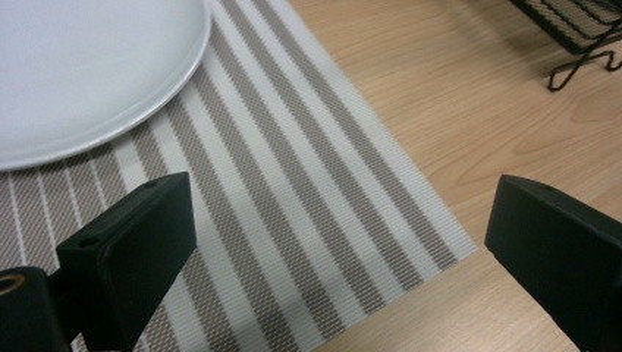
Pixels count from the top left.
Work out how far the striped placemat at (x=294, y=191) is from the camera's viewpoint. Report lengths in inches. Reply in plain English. The z-distance from the camera to the striped placemat at (x=294, y=191) is 6.9 inches.
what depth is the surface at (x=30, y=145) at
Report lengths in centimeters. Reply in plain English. The range from the camera to the surface at (x=30, y=145) is 16.3 centimeters.
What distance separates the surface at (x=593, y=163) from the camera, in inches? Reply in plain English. In this image, the depth of the surface at (x=593, y=163) is roughly 7.9 inches.
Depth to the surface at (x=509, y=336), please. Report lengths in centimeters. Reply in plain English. The surface at (x=509, y=336) sits 15.0 centimeters from the camera.
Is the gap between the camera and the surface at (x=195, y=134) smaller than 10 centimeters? No.
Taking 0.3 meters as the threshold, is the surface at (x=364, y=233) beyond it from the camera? No.
